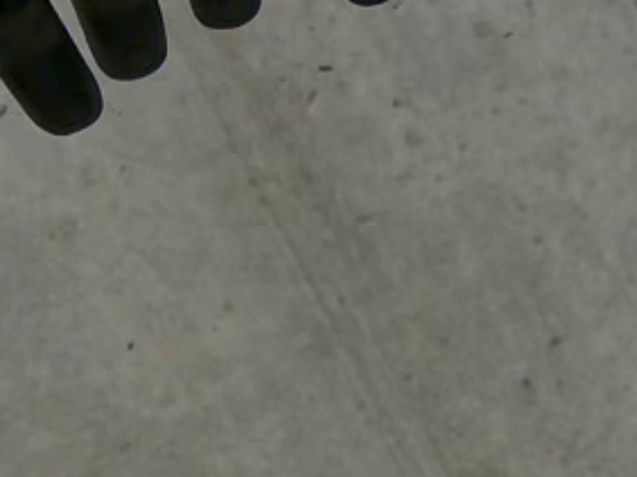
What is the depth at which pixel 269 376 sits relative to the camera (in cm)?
61.5

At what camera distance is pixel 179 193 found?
62.2 cm

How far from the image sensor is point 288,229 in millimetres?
634

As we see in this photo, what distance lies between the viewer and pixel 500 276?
2.175 feet

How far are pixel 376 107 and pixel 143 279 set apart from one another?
0.684 ft

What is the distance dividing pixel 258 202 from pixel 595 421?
0.305 meters

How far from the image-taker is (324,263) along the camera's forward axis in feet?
2.084

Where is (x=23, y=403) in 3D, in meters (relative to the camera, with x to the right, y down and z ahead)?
(-0.189, 0.107, 0.579)

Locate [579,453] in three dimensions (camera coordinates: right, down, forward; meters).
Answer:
(0.200, 0.164, 0.655)

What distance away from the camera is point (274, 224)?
2.074 ft

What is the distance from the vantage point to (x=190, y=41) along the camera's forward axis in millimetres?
641

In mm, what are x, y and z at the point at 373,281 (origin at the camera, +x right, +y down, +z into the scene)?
(40, 32, 641)

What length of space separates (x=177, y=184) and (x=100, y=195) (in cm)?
5.1

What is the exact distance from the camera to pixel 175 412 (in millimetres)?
597

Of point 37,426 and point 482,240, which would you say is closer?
point 37,426

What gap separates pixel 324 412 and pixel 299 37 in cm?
26.9

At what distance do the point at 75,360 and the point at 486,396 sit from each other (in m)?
0.291

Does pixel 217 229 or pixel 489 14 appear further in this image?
pixel 489 14

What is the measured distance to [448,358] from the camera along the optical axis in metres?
0.644

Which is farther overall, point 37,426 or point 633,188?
point 633,188

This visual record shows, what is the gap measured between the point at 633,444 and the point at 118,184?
1.412 ft

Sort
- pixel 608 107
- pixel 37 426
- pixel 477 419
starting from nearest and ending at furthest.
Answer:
pixel 37 426 → pixel 477 419 → pixel 608 107

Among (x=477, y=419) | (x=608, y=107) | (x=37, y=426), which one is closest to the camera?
(x=37, y=426)
